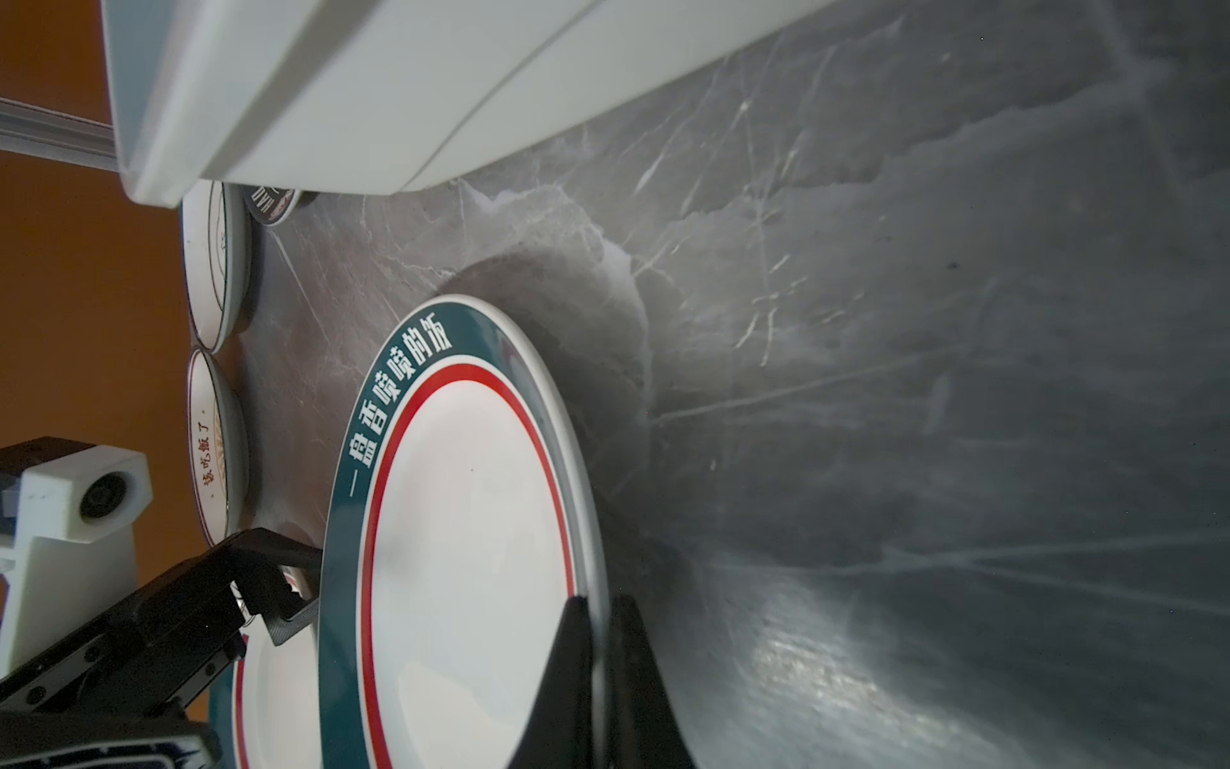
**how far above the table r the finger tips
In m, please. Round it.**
I'd estimate 0.04 m.

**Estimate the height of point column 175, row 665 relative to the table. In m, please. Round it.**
It's 0.08 m up.

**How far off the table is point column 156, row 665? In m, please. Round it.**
It's 0.09 m up.

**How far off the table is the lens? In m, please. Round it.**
It's 0.10 m up.

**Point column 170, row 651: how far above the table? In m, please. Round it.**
It's 0.08 m up.

